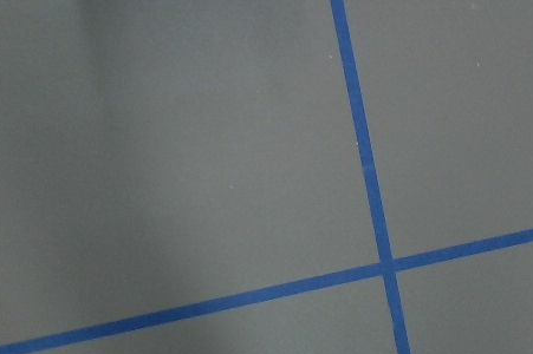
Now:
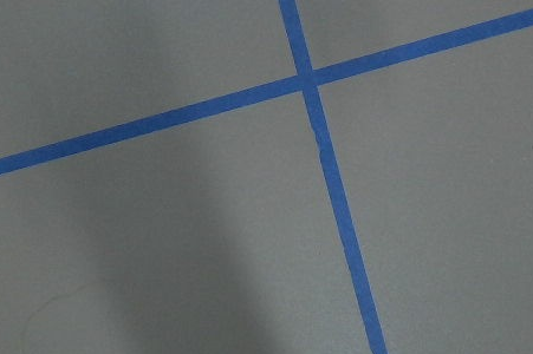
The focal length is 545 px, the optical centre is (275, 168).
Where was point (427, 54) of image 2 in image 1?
[482, 253]
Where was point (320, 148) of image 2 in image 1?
[394, 323]
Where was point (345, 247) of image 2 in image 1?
out of view
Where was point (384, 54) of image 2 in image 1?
[449, 251]
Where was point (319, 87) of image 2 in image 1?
[397, 273]
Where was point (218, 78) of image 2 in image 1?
[315, 261]
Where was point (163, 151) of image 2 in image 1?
[264, 319]
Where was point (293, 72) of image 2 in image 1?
[376, 260]
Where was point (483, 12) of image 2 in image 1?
[526, 223]
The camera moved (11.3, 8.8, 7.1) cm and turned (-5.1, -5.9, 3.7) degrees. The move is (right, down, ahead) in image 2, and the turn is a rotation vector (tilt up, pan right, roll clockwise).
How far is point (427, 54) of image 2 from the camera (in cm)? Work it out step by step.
Same point in image 1: (482, 253)
Lens distortion: small
Corrected for the turn = (482, 253) rotated by (5.1, 5.9, -3.7) degrees = (551, 191)
Shift in y = 191 - 54 = 137 px
Pixels from centre = 191 - 168 = 23 px
Depth = (focal length * move down - pixels from centre * move ahead) / shift = (545 * 8.8 - 23 * 7.1) / 137 = (4796 - 163.3) / 137 = 4632.7 / 137 = 33.8 cm
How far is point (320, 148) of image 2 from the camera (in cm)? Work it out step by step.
Same point in image 1: (394, 323)
Lens distortion: small
Corrected for the turn = (394, 323) rotated by (5.1, 5.9, -3.7) degrees = (460, 266)
Shift in x = 460 - 320 = 140 px
Pixels from centre = 460 - 275 = 185 px
Depth = (focal length * move right - pixels from centre * move ahead) / shift = (545 * 11.3 - 185 * 7.1) / 140 = (6158.5 - 1313.5) / 140 = 4845 / 140 = 34.6 cm
